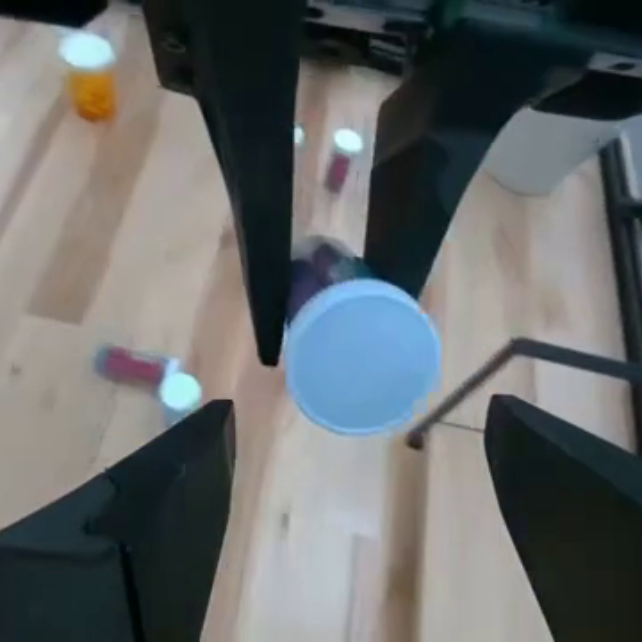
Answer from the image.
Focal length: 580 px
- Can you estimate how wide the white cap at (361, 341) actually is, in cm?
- 2.7cm wide.
